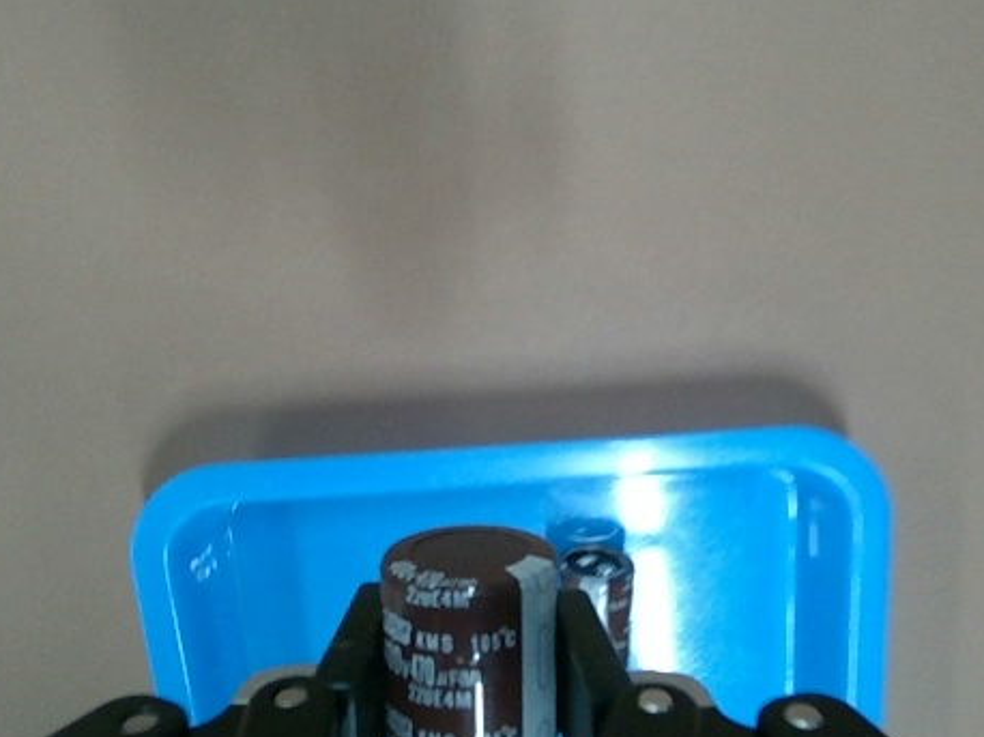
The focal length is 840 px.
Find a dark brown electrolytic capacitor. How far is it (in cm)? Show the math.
Position in the image: (462, 703)
Edge pixels: (387, 688), (555, 688)
Apparent size = 555 − 387 = 168 px
Actual size ≈ 2.7 cm
Depth = focal length × actual size ÷ apparent size = 840 × 2.7 ÷ 168 = 13.5 cm
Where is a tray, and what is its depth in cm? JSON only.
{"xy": [181, 542], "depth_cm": 28.6}
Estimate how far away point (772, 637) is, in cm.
32.7
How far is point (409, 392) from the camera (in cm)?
30.4
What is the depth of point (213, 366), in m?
0.300
